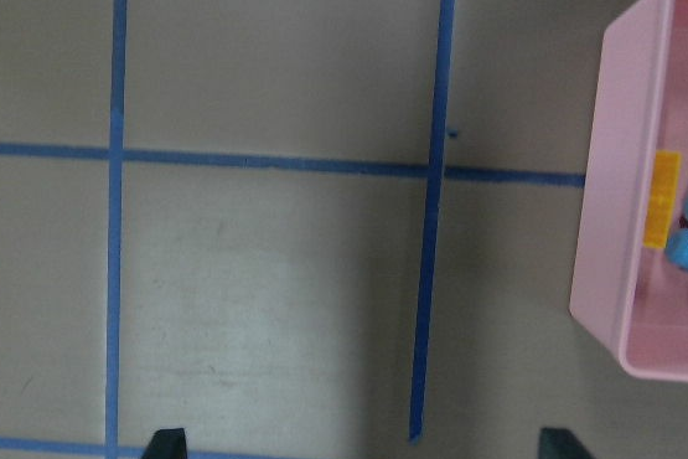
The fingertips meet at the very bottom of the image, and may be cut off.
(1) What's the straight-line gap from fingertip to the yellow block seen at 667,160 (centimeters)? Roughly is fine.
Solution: 35
